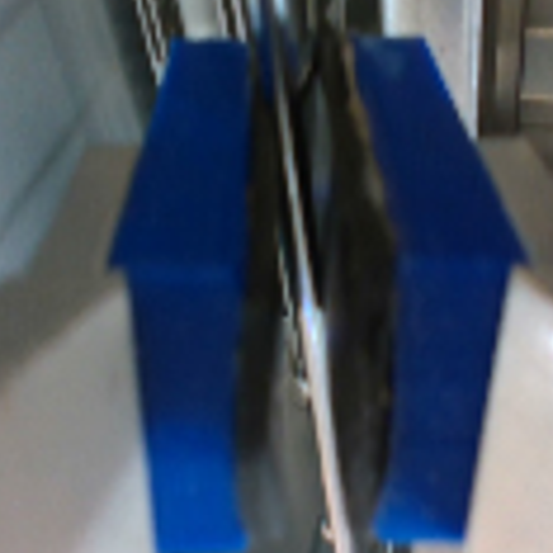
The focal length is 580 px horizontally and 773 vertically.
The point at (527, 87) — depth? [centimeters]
roughly 26.9 cm
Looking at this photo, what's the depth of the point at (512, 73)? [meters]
roughly 0.269 m
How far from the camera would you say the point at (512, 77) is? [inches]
roughly 10.6 in
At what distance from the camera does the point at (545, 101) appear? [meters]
roughly 0.266 m
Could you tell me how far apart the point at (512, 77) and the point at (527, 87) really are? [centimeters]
roughly 0.7 cm
